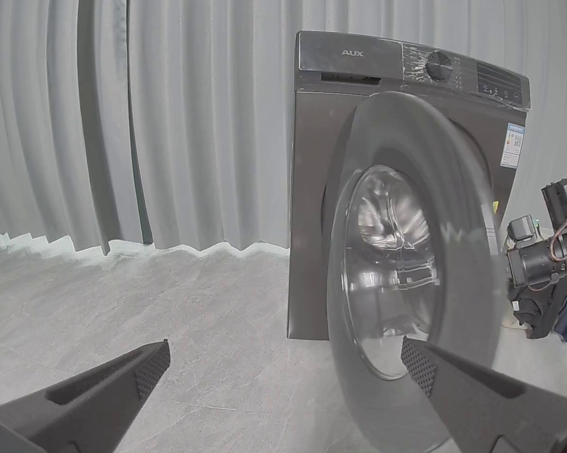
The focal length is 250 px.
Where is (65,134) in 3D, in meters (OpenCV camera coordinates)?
(-0.961, -0.403, 0.831)

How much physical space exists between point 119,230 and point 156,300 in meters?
0.56

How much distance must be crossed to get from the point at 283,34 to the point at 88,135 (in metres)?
0.94

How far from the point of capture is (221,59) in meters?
0.88

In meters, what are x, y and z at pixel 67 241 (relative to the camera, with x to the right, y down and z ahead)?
(-1.249, 0.096, 1.153)

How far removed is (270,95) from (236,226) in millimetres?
628

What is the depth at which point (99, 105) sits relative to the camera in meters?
0.90

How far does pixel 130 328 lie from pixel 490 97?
4.138 ft

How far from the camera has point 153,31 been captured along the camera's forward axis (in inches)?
32.00

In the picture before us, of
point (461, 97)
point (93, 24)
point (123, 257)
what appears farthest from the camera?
point (123, 257)

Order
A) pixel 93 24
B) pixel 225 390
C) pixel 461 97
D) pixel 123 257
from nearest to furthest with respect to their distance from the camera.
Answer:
pixel 461 97, pixel 225 390, pixel 93 24, pixel 123 257

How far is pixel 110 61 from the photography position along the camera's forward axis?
2.670 ft

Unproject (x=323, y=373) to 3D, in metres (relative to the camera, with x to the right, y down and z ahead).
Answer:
(0.118, 0.432, 0.666)

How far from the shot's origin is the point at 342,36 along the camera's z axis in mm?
408

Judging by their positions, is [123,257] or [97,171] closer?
[97,171]

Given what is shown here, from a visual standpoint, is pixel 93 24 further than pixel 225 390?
Yes

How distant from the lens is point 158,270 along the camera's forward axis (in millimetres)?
1101

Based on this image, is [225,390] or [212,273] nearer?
[225,390]

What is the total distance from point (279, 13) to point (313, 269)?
38.44 inches

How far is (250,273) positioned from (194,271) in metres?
0.26

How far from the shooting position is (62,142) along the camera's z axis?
2.751 ft

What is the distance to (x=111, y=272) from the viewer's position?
1.05 meters

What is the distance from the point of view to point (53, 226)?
1.08 meters
